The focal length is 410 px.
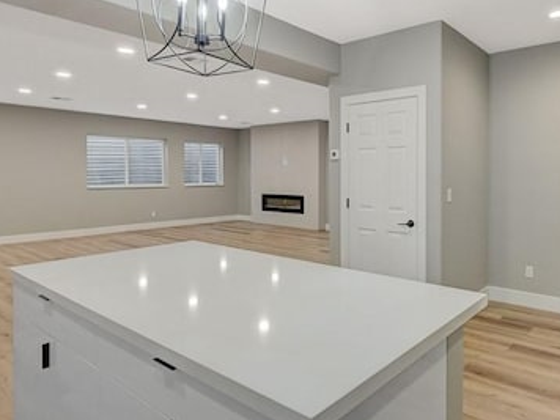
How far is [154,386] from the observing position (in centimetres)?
130

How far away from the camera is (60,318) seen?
6.03ft

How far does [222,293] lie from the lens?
1676 mm

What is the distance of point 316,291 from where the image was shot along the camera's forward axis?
166 cm

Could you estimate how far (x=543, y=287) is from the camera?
3.73 meters

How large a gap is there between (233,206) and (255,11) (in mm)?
8783

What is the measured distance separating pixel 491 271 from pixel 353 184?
1775mm

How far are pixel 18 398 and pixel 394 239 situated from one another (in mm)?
2653

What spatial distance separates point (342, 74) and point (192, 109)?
487 centimetres

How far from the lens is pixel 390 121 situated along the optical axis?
137 inches

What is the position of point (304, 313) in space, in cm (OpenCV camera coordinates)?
(9, 34, 141)

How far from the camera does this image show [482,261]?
3.97 meters

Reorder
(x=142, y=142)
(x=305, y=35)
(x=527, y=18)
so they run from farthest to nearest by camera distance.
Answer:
(x=142, y=142) → (x=305, y=35) → (x=527, y=18)

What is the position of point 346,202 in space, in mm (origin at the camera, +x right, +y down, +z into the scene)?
(669, -82, 3919)

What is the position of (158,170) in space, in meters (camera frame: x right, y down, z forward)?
(-2.80, -0.99, 10.54)

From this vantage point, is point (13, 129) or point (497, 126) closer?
point (497, 126)

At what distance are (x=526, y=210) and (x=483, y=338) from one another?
4.77ft

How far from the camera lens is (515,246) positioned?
153 inches

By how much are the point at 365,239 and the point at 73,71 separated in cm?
418

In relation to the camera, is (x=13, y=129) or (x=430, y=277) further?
(x=13, y=129)

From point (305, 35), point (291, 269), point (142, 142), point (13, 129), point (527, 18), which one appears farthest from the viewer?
point (142, 142)

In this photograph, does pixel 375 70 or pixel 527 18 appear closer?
pixel 527 18

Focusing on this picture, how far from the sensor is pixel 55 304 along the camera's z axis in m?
1.86
